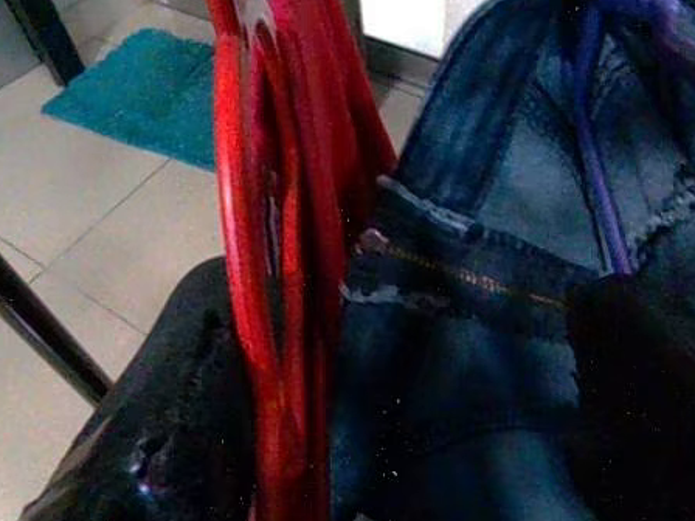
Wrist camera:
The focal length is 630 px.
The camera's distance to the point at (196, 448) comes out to 65 millimetres.
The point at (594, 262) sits 145 millimetres from the camera.
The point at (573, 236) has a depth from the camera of 146 millimetres.
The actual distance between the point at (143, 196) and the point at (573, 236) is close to 996 millimetres.
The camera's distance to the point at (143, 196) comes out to 1056 millimetres.
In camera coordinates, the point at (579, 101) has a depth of 140 millimetres.
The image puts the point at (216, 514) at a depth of 69 millimetres.
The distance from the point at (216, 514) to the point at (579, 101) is 117 millimetres.
